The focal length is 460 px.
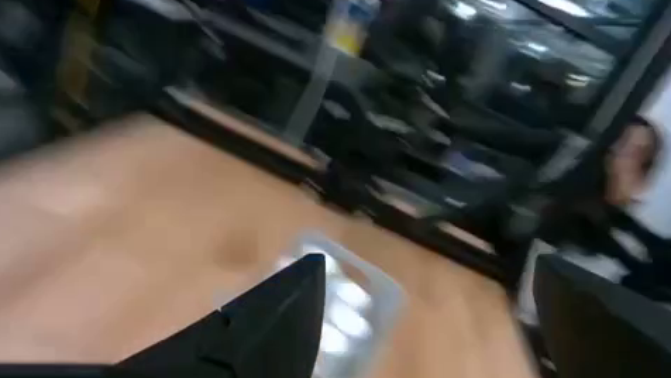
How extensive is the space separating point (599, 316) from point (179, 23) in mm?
2202

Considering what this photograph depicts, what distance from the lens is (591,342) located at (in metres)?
0.07

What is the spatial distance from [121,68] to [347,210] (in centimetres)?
209.1

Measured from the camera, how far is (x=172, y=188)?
67.2cm

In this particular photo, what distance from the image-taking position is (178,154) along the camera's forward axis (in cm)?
77.2

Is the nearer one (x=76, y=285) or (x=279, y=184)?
(x=76, y=285)

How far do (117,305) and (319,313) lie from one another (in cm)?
41.2

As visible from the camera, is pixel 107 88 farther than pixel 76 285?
Yes

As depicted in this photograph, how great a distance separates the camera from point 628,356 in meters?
0.06

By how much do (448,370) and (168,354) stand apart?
56.5 cm

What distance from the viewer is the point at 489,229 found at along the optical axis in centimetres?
90.5

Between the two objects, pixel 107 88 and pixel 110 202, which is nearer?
pixel 110 202

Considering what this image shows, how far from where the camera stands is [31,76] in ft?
8.28

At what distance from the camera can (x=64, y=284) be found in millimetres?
445

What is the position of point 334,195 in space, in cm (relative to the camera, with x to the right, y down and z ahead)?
(0.1, 1.2, 84.0)

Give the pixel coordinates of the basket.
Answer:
(337, 313)

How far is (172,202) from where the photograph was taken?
25.17 inches

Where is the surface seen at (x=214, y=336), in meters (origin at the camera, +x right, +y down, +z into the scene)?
(-0.017, 0.021, 0.066)
